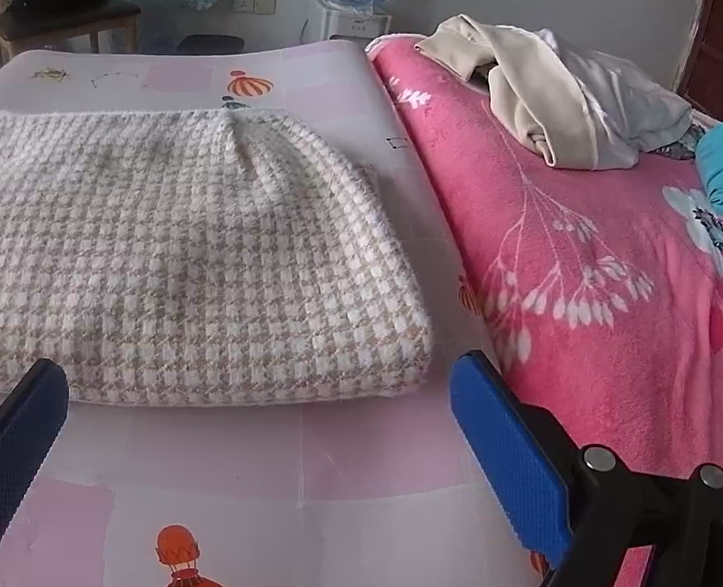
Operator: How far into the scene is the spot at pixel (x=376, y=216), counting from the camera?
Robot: 12.5 inches
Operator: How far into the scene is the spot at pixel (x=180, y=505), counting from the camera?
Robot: 8.8 inches
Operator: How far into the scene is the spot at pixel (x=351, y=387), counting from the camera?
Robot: 9.9 inches
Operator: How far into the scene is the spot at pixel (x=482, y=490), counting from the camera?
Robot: 10.1 inches
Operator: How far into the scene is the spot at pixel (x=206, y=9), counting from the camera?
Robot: 58.9 inches
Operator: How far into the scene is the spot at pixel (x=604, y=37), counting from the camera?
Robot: 78.5 inches
